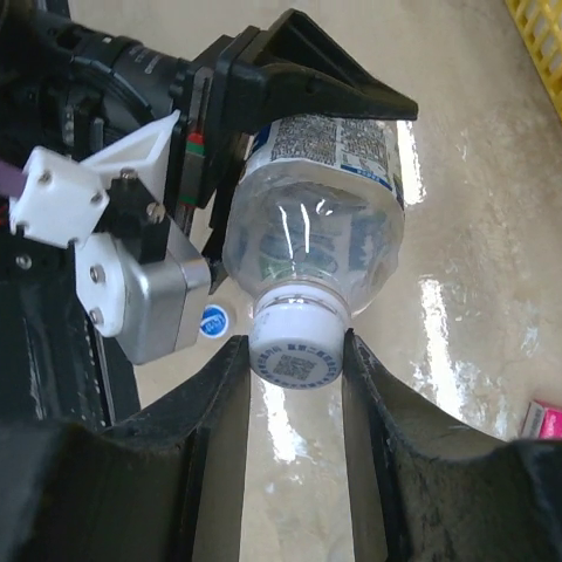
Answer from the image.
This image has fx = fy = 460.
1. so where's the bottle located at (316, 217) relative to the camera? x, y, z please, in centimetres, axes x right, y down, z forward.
(0.5, -2.4, 15.7)
